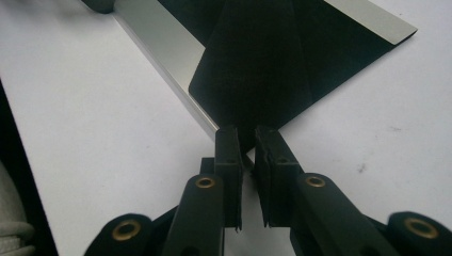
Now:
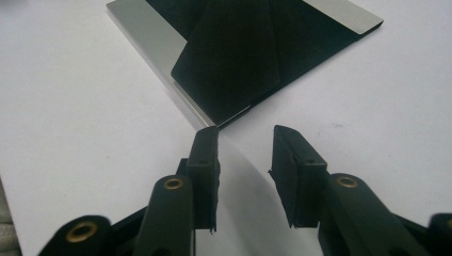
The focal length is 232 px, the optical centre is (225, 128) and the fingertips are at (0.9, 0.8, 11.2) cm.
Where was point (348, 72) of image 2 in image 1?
[384, 83]
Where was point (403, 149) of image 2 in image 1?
out of view
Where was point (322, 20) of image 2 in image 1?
[352, 27]
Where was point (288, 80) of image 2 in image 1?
[319, 96]
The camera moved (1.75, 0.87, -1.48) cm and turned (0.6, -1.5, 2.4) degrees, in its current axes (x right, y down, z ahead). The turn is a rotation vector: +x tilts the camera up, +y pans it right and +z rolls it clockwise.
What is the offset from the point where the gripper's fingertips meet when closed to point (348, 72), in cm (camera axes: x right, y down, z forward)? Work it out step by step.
Match in image 1: (384, 83)
Lens distortion: small
Corrected for the turn = (384, 83) rotated by (-0.6, 1.5, -2.4) degrees = (391, 78)
Parallax in x = 391 - 348 = 43 px
Pixels from centre = 391 - 225 = 166 px
Depth = (focal length × move right - pixels from centre × move ahead) / parallax = (232 × 1.75 - 166 × (-1.48)) / 43 = (406 - (-245.68)) / 43 = 651.68 / 43 = 15.2 cm
Right of the camera = (x - centre x) × depth / focal length = (348 - 225) × 15.2 / 232 = 8.1 cm
Down from the camera = (y - centre y) × depth / focal length = (72 - 128) × 15.2 / 232 = -3.7 cm
Offset = (right, down, depth) - fingertips = (8.1, -3.7, 15.2) - (0.9, 0.8, 11.2) = (7.2, -4.5, 4.0) cm
Is that point where the fingertips would close? no
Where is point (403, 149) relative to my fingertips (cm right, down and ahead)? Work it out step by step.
Match in image 1: out of view, so can't triangulate
Depth by eye ≈ 12.3 cm
Right of the camera ≈ 9.6 cm
Down from the camera ≈ 1.1 cm
Offset = (right, down, depth) - fingertips = (9.6, 1.1, 12.3) - (0.9, 0.8, 11.2) = (8.7, 0.3, 1.1) cm
Is that point where the fingertips would close? no
